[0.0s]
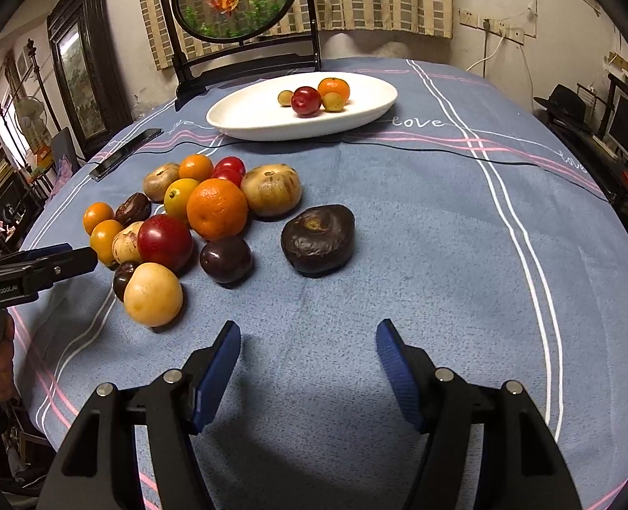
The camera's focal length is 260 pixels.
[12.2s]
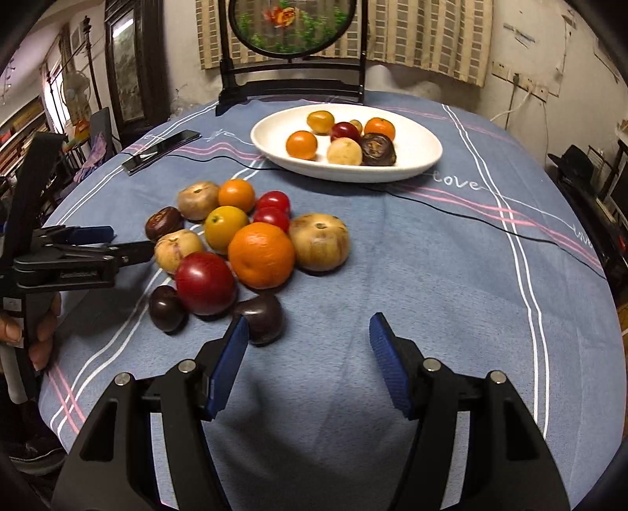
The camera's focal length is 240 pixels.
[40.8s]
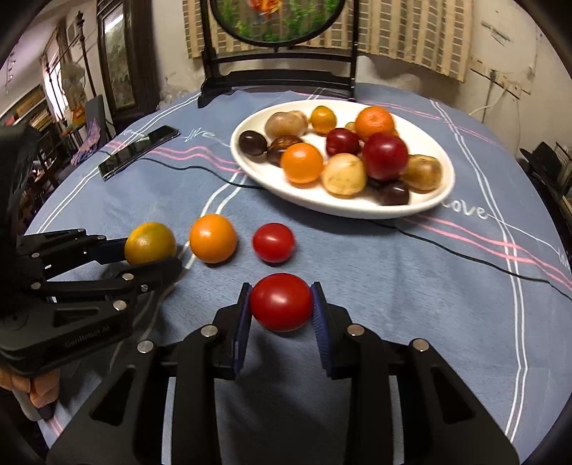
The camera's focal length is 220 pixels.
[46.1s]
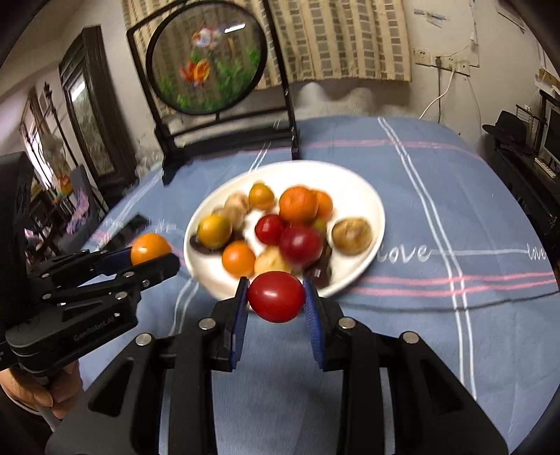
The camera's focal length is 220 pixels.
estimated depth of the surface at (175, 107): 42.9 centimetres
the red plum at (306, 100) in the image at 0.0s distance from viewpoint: 27.1 centimetres
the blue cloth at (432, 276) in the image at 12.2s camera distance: 16.7 centimetres
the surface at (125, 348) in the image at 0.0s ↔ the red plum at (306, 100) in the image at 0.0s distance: 30.8 centimetres
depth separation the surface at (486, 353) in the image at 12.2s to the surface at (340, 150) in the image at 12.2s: 11.2 centimetres
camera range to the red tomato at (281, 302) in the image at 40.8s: 10.0 centimetres
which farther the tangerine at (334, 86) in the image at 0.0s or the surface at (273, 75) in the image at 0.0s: The surface at (273, 75) in the image at 0.0s
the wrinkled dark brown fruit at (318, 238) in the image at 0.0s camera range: 14.2 centimetres
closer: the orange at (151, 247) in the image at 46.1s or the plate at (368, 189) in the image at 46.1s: The orange
